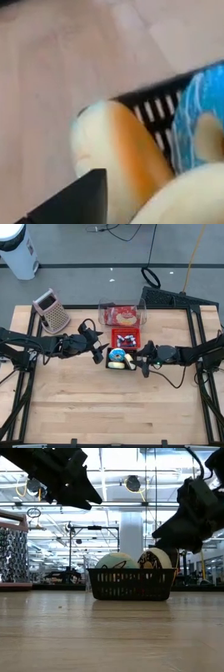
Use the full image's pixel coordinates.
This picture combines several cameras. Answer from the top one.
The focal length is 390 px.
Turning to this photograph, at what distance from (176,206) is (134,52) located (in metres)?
0.26

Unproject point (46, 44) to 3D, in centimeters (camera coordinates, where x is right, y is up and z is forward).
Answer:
(-7.3, 7.6, 44.0)

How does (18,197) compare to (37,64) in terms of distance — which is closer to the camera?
(18,197)

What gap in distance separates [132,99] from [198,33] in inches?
6.14

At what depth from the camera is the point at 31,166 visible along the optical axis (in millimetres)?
299

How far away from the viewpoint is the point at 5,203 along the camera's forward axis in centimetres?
28.0

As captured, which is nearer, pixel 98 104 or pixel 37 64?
pixel 98 104

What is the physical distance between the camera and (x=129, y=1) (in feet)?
1.49

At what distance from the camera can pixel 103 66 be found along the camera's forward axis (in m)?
0.37

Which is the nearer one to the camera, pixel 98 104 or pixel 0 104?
pixel 98 104

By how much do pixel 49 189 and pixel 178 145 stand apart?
10.6 centimetres

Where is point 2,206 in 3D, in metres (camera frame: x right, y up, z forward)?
(-0.077, -0.068, 0.278)

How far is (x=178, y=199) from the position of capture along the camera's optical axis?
0.427ft

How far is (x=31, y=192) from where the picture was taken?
27.9cm

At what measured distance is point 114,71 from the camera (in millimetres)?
358

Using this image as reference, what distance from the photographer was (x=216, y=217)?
12.5 centimetres

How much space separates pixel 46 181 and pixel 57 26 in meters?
0.24

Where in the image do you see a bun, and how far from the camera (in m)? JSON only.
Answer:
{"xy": [118, 160], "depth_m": 0.179}
